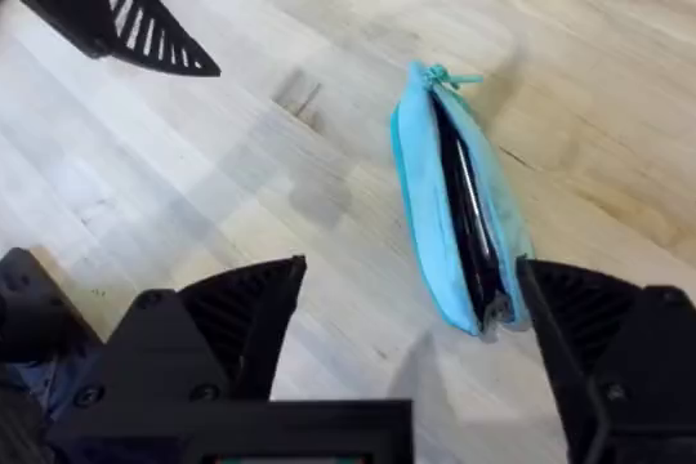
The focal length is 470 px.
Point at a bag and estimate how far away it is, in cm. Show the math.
Pixel: (471, 237)
Opposite edges: (415, 62), (495, 319)
Apparent span = sqrt((495 - 415)^2 + (319 - 62)^2) = 269 px
Physical span ≈ 21.1 cm
Distance = focal length * physical span / apparent span = 470 * 21.1 / 269 = 36.9 cm
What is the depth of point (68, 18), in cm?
30.3
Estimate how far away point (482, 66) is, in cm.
47.0
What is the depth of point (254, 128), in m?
0.497
